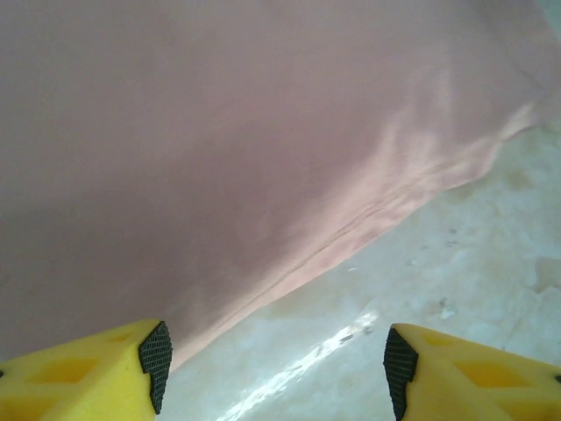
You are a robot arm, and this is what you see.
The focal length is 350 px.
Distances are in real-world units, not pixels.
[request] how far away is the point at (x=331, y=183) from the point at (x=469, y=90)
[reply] About 14.6 cm, straight-line.
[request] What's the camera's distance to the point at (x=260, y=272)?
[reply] 19.3 cm.
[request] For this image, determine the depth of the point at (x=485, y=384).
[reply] That's 7.1 cm.
